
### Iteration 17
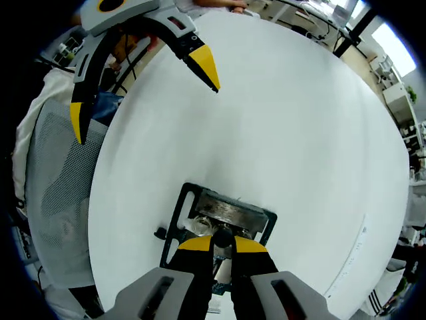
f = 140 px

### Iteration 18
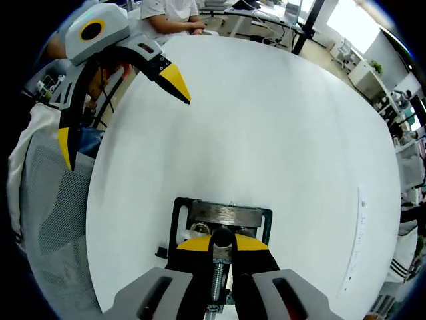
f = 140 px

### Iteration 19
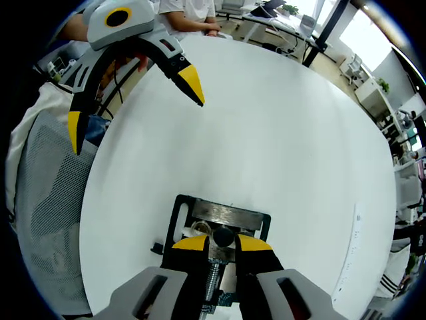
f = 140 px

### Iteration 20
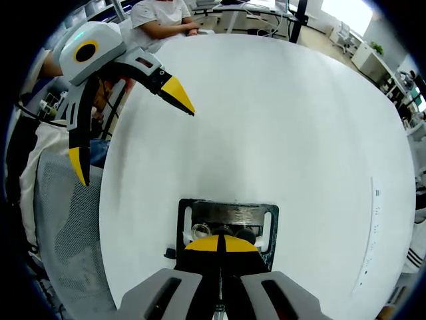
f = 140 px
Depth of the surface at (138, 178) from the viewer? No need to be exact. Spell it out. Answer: Two hundred six millimetres
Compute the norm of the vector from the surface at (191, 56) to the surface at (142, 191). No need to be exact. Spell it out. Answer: Three hundred thirty-two millimetres
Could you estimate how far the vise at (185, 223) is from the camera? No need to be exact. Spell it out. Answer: One hundred eighty-four millimetres
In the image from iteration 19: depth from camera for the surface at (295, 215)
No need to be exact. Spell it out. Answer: One hundred ninety-seven millimetres
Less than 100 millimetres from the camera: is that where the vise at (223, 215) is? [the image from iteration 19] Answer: Nope
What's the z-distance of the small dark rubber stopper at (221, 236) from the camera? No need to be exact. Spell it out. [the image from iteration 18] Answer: One hundred seventeen millimetres
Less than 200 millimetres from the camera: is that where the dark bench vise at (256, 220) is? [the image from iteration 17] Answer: Yep
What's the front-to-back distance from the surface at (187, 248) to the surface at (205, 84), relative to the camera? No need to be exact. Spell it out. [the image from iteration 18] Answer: One hundred sixty-two millimetres
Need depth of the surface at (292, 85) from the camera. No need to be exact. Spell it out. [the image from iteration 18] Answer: Two hundred sixty-one millimetres
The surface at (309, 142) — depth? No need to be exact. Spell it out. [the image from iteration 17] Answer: One hundred ninety-one millimetres
